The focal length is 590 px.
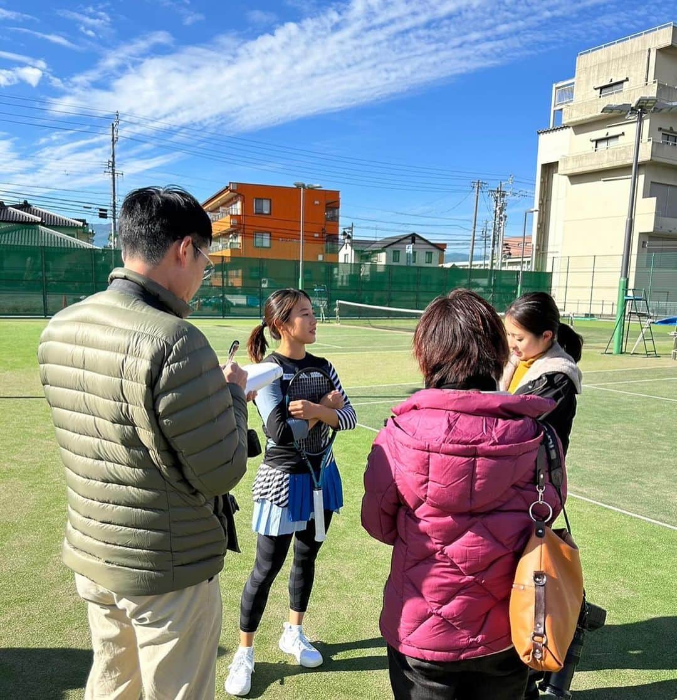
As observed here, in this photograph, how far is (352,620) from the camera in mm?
3230

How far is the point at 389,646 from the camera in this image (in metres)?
1.79

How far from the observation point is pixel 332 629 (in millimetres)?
3143

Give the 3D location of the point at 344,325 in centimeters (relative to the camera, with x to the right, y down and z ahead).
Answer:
(28, -115, 2739)

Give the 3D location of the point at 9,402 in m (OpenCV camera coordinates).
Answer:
(-4.61, 0.73, 8.23)

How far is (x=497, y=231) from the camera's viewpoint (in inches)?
2496

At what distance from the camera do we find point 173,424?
1521mm

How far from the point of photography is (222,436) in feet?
5.30

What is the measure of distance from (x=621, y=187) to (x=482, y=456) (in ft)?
156

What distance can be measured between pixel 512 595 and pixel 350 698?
138 cm

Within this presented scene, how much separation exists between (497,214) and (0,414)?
61777 millimetres

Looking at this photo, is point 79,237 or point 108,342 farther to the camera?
point 79,237

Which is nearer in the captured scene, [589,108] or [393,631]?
[393,631]

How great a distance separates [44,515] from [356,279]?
29.2m

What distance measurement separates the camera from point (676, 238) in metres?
41.6

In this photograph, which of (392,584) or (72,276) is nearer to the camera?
(392,584)

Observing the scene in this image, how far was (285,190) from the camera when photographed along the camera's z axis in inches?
2368

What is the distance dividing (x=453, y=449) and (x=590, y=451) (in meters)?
5.74

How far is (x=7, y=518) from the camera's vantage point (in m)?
4.35

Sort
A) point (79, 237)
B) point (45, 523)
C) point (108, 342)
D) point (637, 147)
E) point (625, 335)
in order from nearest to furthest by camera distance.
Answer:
1. point (108, 342)
2. point (45, 523)
3. point (637, 147)
4. point (625, 335)
5. point (79, 237)

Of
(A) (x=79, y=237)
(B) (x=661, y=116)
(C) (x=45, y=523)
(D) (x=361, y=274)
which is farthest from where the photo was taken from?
(A) (x=79, y=237)

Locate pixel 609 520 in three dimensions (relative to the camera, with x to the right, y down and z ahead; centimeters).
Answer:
(216, 136, 468)

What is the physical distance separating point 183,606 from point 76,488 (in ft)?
1.54
